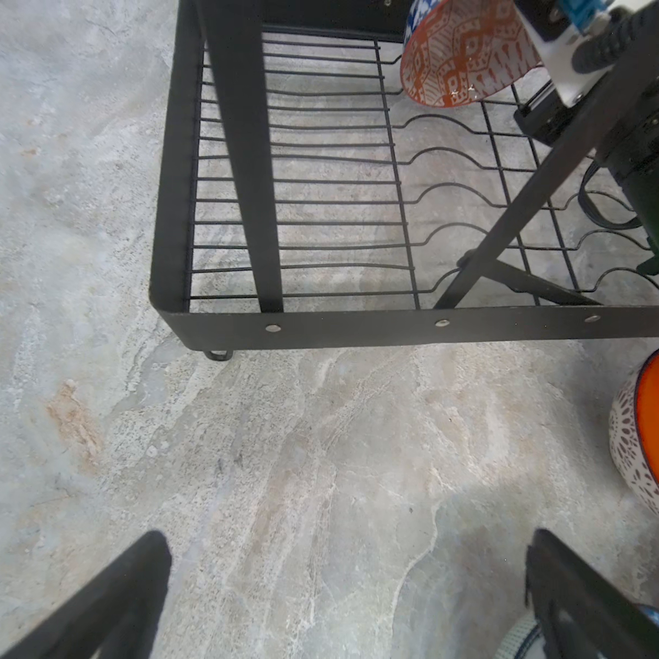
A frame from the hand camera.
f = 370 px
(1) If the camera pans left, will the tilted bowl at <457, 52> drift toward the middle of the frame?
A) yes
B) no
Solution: B)
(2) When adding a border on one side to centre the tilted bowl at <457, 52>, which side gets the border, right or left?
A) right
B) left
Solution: A)
